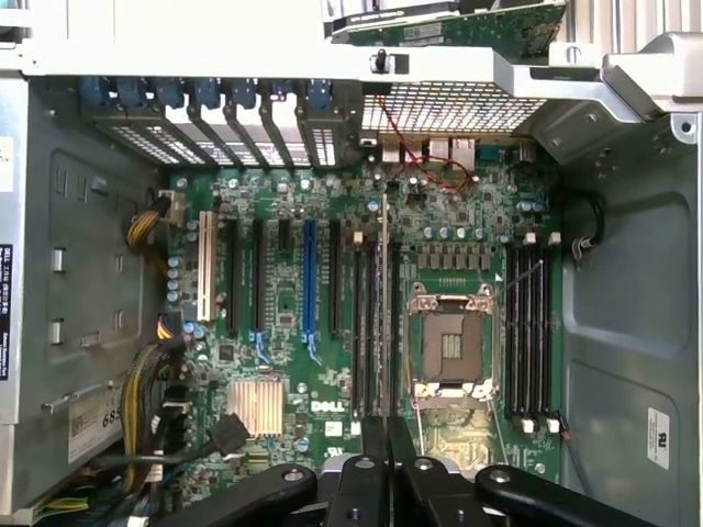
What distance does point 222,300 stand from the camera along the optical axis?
0.342 meters

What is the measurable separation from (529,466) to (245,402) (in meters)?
0.238

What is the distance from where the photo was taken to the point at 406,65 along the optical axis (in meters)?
0.205

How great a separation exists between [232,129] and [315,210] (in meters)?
0.109

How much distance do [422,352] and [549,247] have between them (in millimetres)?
133

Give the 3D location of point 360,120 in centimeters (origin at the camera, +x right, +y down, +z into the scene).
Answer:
(0.7, -10.4, 30.2)

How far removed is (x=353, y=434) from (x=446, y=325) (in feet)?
0.380

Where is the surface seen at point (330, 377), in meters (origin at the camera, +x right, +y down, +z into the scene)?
(-0.017, 0.088, 0.353)

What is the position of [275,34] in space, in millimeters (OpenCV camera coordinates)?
(-66, -205, 375)

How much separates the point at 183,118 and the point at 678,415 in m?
0.321

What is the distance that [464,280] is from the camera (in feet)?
1.165

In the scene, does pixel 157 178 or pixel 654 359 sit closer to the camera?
pixel 654 359

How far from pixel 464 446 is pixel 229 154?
296 millimetres

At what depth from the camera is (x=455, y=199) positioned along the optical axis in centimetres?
35.5

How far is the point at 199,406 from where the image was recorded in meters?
0.350

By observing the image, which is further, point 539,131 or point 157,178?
point 157,178

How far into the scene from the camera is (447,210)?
1.171 feet

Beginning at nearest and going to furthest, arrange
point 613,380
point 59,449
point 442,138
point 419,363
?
1. point 59,449
2. point 613,380
3. point 442,138
4. point 419,363

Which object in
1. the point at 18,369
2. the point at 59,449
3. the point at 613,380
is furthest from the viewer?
the point at 613,380

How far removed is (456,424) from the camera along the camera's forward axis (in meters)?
0.353

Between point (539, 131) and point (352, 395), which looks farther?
point (352, 395)

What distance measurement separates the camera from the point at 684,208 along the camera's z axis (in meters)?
0.224

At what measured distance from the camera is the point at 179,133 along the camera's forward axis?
27.1 centimetres
